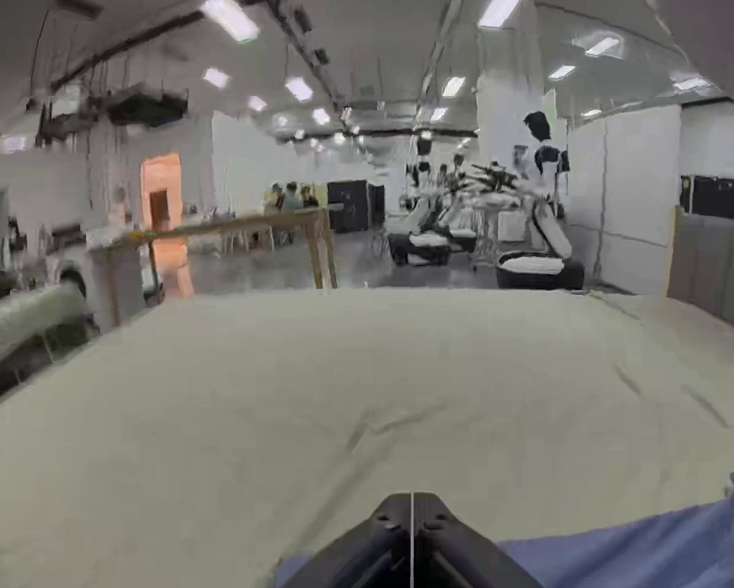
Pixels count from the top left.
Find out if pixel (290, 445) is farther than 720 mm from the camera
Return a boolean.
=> False
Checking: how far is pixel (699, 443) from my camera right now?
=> 287 mm
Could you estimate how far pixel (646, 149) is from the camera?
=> 2164 mm
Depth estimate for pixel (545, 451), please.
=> 340 mm
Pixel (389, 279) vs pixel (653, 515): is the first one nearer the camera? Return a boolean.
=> False
